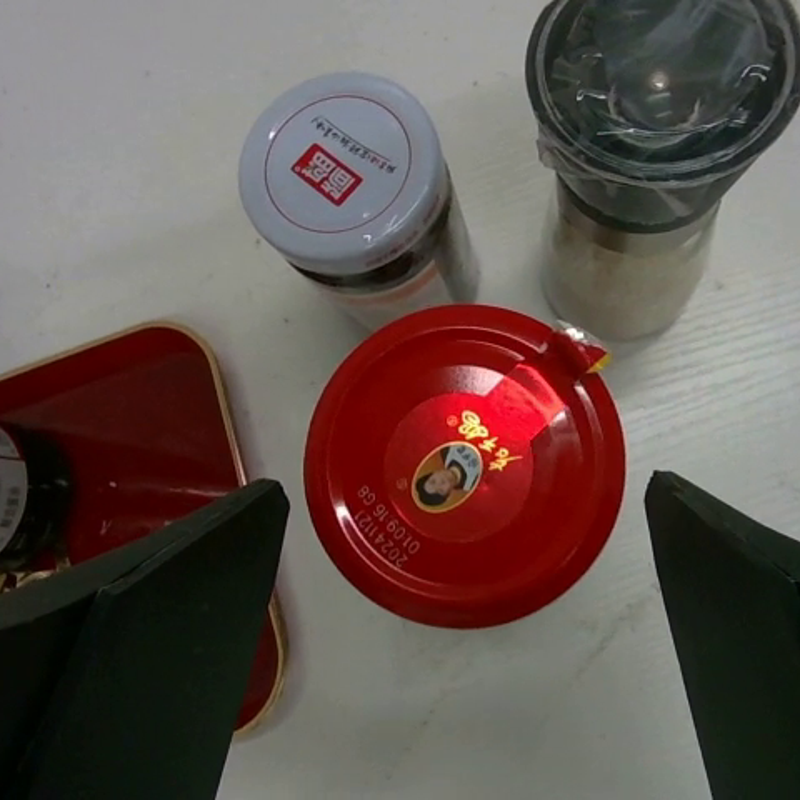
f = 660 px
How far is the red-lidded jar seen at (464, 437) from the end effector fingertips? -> Roughly 0.023 metres.
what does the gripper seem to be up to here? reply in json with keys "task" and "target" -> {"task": "reaching down to grasp a jar", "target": "jar with the red lid"}
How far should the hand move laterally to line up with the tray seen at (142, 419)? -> 0.144 metres to the left, more or less.
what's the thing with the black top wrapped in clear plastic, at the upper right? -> a clear spice grinder or shaker
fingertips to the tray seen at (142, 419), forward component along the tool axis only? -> 0.098 metres ahead.
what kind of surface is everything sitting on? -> a whitish tabletop with faint wood grain
